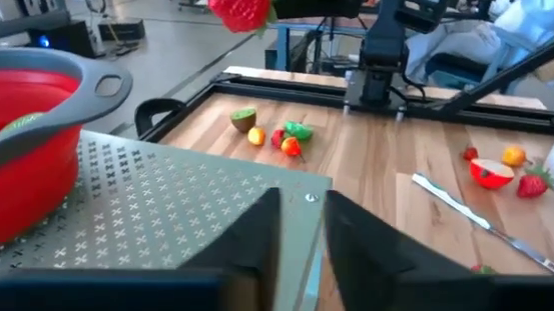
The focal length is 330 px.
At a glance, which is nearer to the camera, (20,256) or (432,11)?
(20,256)

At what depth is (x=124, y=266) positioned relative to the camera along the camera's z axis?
181 millimetres

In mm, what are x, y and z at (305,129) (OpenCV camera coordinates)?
(49, -46, 574)

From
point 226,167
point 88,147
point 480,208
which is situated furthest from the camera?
point 480,208

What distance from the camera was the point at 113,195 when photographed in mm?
232

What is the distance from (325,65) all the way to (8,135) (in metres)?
2.79

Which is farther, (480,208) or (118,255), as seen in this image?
(480,208)

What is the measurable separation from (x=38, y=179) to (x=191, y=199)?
0.09 metres

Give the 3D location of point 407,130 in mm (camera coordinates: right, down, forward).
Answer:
(250, -48, 624)

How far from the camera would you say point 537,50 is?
550 mm

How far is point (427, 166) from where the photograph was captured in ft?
1.72

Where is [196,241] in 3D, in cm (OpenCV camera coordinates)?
(-4.9, 5.3, 19.7)

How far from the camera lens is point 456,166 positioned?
524mm

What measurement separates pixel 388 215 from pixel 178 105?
0.44m

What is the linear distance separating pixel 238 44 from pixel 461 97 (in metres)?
3.92

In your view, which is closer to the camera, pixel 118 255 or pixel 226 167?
pixel 118 255

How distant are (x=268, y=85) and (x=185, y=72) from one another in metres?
2.86

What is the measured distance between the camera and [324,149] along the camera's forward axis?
56.5 centimetres

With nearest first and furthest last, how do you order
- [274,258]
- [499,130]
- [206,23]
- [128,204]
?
[274,258], [128,204], [499,130], [206,23]

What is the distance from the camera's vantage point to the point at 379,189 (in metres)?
0.48

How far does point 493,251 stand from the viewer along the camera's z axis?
1.253ft

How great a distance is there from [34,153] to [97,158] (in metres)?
0.11

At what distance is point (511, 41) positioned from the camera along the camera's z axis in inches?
65.39
